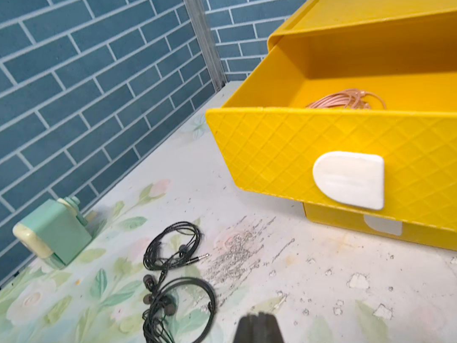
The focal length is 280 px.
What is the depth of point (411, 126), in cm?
12.7
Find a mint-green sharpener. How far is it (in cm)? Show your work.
Location: (52, 230)
Opposite edges: (37, 208), (79, 253)
Size in pixels = √((79 - 37)² + (253 - 208)²) = 62 px
Actual size ≈ 8.8 cm
Depth = focal length × actual size / size in pixels = 280 × 8.8 / 62 = 39.7 cm
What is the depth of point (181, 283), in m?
0.358
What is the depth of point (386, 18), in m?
0.209
